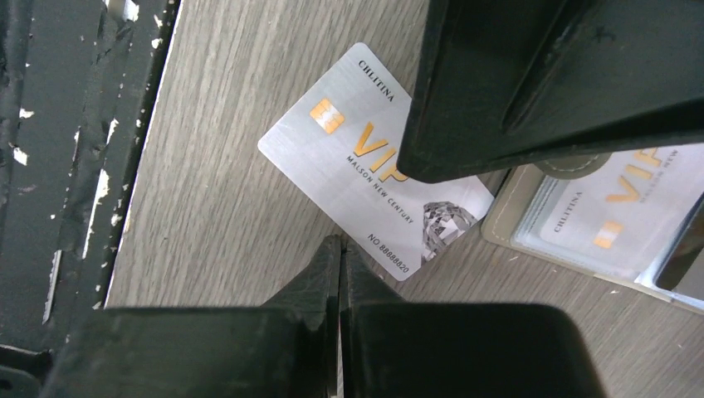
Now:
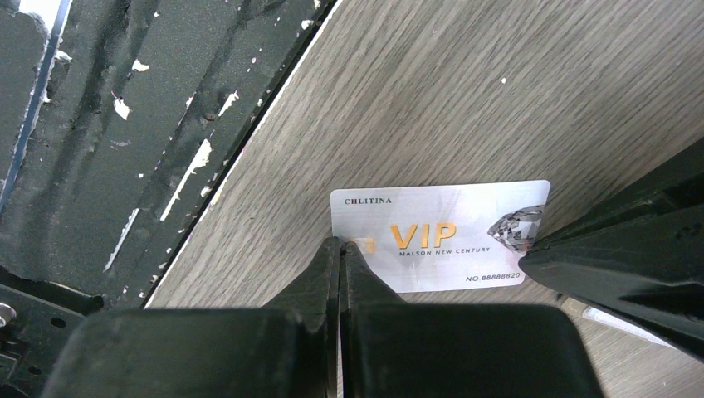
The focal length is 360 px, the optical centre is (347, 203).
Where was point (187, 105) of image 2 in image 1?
[76, 140]
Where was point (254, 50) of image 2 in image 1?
[119, 76]
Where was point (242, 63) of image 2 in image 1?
[113, 91]
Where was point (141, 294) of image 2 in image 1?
hidden
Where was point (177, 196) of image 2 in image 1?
[91, 230]
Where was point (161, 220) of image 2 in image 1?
[83, 257]
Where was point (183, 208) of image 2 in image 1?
[100, 241]
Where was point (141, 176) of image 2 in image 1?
[53, 217]
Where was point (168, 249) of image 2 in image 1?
[98, 287]
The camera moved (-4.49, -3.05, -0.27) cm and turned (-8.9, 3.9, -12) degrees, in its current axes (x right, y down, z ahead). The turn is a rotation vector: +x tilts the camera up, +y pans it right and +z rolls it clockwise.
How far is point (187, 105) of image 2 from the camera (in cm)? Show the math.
Same point in image 1: (76, 140)
Lens distortion: small
Without the rotation = (76, 140) rotated by (8.9, -3.9, 12) degrees = (47, 10)
Shift in x = 47 - 187 = -140 px
Pixels from centre = 47 - 347 = -300 px
Depth = (focal length * move right - pixels from centre * move ahead) / shift = (360 * (-4.49) - (-300) * (-0.27)) / (-140) = (-1616.4 - 81) / (-140) = -1697.4 / (-140) = 12.1 cm
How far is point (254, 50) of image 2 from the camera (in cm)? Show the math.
Same point in image 1: (119, 76)
Lens distortion: small
Without the rotation = (119, 76) rotated by (8.9, -3.9, 12) degrees = (104, -54)
Shift in x = 104 - 254 = -150 px
Pixels from centre = 104 - 347 = -243 px
Depth = (focal length * move right - pixels from centre * move ahead) / shift = (360 * (-4.49) - (-243) * (-0.27)) / (-150) = (-1616.4 - 65.61) / (-150) = -1682.01 / (-150) = 11.2 cm
